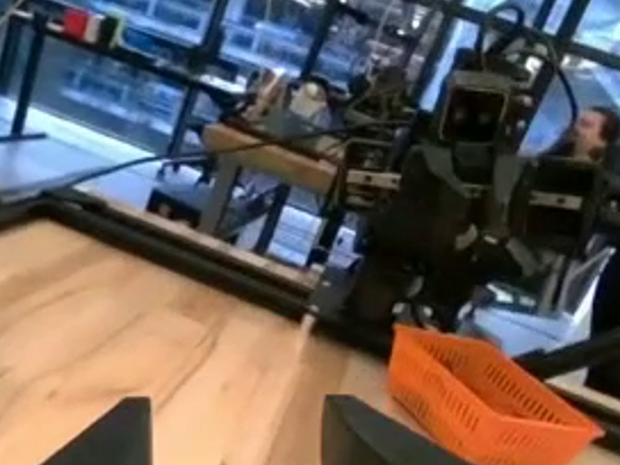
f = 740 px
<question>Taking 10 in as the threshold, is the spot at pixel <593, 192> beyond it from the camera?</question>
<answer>yes</answer>
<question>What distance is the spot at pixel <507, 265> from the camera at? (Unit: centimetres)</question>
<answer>71.1 cm</answer>
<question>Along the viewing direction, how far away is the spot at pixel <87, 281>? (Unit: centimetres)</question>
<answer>65.3 cm</answer>
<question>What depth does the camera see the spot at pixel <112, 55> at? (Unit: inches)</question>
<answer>155.2 in</answer>
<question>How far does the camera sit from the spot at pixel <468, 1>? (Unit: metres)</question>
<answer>4.023 m</answer>
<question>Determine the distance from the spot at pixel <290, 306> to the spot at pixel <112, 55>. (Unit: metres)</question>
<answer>3.493 m</answer>
